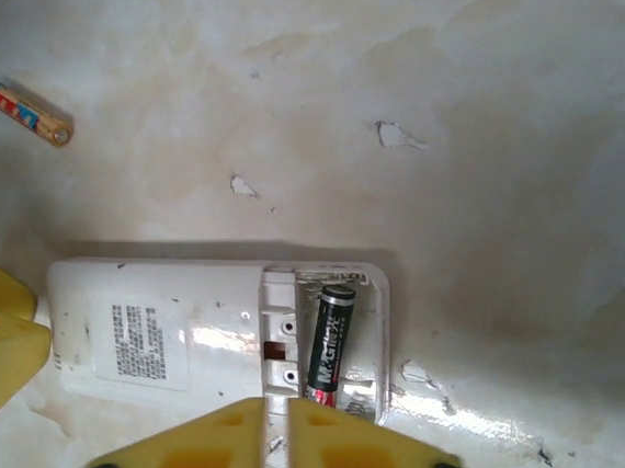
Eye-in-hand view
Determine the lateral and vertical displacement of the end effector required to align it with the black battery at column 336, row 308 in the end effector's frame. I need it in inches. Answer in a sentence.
Move 0.7 inches to the right and 0.2 inches up to align with the black battery at column 336, row 308.
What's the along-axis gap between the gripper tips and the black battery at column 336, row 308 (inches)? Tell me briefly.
1.5 inches.
